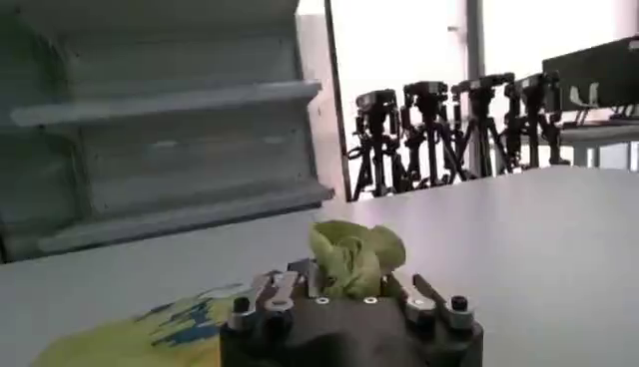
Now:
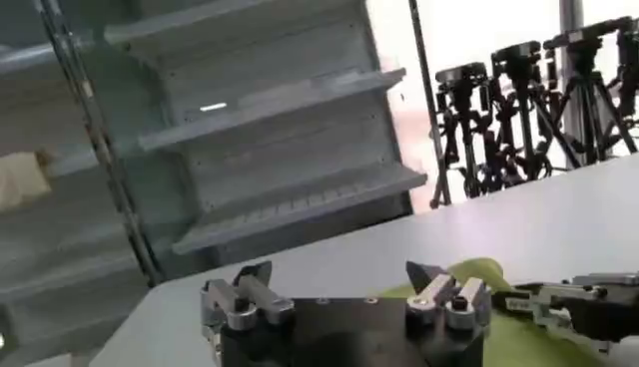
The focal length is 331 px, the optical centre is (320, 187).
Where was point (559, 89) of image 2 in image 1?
[462, 129]
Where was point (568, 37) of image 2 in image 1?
[470, 84]
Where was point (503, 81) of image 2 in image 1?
[414, 113]
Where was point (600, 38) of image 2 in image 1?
[493, 89]
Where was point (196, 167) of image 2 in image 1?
[92, 160]
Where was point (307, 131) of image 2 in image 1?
[223, 136]
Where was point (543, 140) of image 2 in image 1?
[447, 173]
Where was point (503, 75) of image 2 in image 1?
[414, 108]
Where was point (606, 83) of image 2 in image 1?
[499, 131]
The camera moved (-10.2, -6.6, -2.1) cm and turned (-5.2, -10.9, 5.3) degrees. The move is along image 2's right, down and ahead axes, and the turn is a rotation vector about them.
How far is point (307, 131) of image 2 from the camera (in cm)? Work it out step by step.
In image 1: (223, 136)
Lens distortion: small
Corrected for the turn = (223, 136) rotated by (5.2, 10.9, -5.3) degrees = (282, 113)
Shift in x = 282 − 307 = -25 px
Pixels from centre = 282 − 320 = -38 px
Depth = (focal length × move right − pixels from centre × move ahead) ÷ shift = (331 × (-10.2) − (-38) × (-2.1)) ÷ (-25) = (-3376.2 − 79.8) ÷ (-25) = -3456 ÷ (-25) = 138.2 cm
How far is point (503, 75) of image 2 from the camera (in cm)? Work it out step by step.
In image 1: (414, 108)
Lens distortion: small
Corrected for the turn = (414, 108) rotated by (5.2, 10.9, -5.3) degrees = (480, 56)
Shift in x = 480 − 503 = -23 px
Pixels from centre = 480 − 320 = 160 px
Depth = (focal length × move right − pixels from centre × move ahead) ÷ shift = (331 × (-10.2) − 160 × (-2.1)) ÷ (-23) = (-3376.2 − (-336)) ÷ (-23) = -3040.2 ÷ (-23) = 132.2 cm
